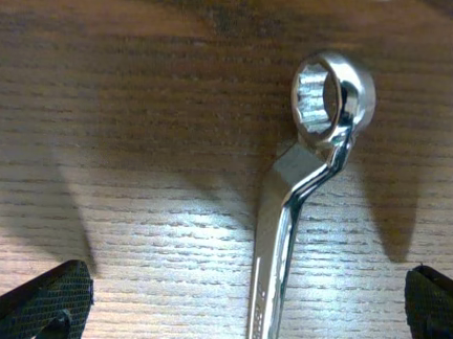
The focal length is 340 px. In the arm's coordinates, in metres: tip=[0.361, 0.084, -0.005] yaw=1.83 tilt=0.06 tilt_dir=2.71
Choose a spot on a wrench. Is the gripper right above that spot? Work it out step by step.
Wrench: at (281, 224)
Spot straight below the gripper: (245, 264)
Offset right in the image ~ 0.010 m
Offset up in the image ~ 0.018 m
Image right, in the arm's axes = (cos(yaw), sin(yaw)) = (cos(1.83), sin(1.83)) = (-0.256, 0.967)
Image up, in the arm's axes = (-sin(yaw), cos(yaw)) = (-0.967, -0.256)
Move = offset right * image right + offset up * image up = 0.010 * (-0.256, 0.967) + 0.018 * (-0.967, -0.256) = (-0.020, 0.005) m
Goal = tip + move = (0.361, 0.084) + (-0.020, 0.005) = (0.341, 0.089) m
Distance to move = sqrt((-0.020)**2 + 0.005**2) = 0.021 m
Lined up (within 0.02 m)? 0.021 >= 0.02, so no
